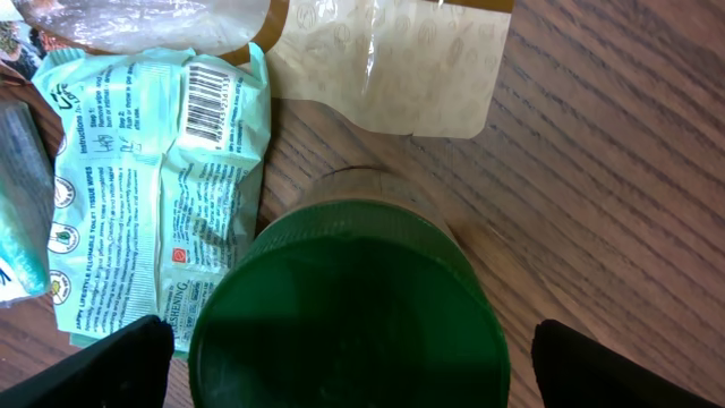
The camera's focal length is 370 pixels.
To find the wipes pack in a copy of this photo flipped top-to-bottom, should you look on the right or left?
left
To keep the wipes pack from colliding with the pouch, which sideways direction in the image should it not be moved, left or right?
right
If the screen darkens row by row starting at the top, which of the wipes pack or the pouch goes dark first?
the pouch
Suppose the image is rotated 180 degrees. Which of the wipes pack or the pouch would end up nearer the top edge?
the wipes pack
